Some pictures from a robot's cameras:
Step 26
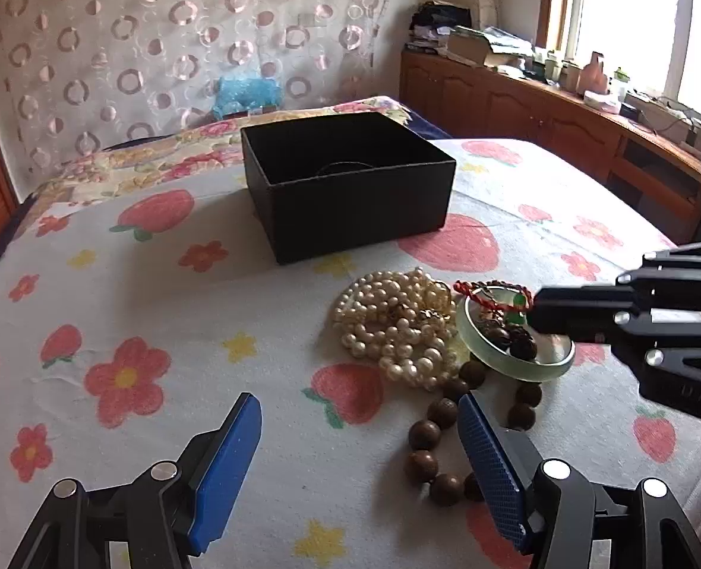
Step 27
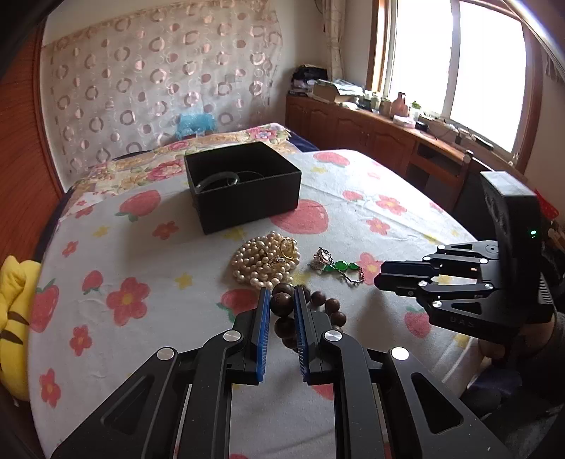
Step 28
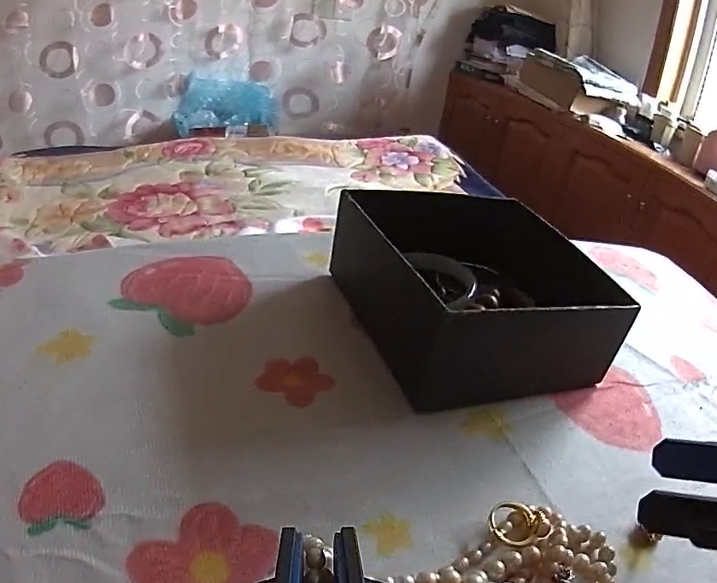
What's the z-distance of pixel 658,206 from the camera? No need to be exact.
138 centimetres.
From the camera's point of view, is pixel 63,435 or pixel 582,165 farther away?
My answer is pixel 582,165.
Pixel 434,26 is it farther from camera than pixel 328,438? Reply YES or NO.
YES
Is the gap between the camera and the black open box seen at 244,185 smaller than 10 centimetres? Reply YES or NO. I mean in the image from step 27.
NO
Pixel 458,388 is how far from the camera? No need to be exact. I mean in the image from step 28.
About 23 centimetres.
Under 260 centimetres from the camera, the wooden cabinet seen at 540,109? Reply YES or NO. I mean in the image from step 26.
YES
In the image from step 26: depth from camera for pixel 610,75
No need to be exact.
It's about 110 centimetres away.
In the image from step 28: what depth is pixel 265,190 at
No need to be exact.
The depth is 116 centimetres.
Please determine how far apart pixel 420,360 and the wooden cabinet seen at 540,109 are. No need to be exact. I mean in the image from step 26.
Roughly 154 centimetres.
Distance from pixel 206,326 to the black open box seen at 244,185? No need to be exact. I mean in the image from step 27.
Estimated: 15 centimetres.
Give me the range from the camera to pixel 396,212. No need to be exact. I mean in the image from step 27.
Approximately 31 centimetres.
